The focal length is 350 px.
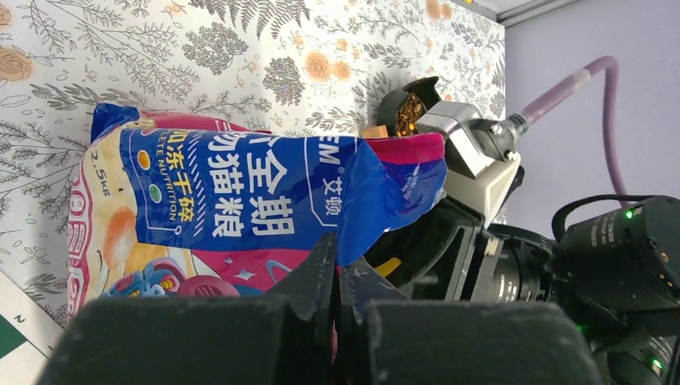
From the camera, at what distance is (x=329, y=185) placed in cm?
15.3

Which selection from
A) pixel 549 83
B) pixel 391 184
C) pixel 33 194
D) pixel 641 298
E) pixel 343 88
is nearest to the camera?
pixel 391 184

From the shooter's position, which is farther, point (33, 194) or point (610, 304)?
point (33, 194)

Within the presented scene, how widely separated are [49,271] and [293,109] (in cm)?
30.7

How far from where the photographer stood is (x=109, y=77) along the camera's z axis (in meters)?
0.332

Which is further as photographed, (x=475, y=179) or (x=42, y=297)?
(x=42, y=297)

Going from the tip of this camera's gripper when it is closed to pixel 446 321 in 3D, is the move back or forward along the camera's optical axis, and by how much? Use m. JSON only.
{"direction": "back", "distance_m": 0.117}

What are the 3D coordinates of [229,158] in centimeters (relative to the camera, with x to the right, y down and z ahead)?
(-5.5, -1.9, 17.1)

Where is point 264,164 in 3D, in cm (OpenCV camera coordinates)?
(-3.7, -1.5, 16.4)

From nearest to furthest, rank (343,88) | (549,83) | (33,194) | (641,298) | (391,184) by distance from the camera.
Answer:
(391,184) < (641,298) < (33,194) < (343,88) < (549,83)

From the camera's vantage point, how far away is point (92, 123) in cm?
31.4

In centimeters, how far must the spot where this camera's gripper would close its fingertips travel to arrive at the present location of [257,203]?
4.6

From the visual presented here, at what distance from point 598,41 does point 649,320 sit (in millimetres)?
665

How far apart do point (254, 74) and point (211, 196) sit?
0.945 ft

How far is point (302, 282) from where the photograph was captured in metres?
0.089

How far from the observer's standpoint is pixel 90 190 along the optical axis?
0.232 metres

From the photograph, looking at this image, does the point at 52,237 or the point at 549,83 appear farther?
the point at 549,83

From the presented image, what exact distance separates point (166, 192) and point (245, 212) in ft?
0.182

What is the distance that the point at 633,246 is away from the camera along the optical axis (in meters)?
0.175

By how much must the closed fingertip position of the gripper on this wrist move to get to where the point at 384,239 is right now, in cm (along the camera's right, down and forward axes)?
(3.0, 1.0, 7.8)

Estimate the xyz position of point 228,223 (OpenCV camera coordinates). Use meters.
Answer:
(-0.058, 0.014, 0.177)

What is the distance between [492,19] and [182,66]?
687 mm

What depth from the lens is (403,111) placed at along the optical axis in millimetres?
519

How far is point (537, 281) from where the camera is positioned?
0.730 feet

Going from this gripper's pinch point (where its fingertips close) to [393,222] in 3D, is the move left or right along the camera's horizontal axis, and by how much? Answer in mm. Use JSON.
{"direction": "right", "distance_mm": 23}

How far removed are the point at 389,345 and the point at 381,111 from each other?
1.663 feet

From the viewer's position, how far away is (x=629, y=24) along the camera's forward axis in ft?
2.025
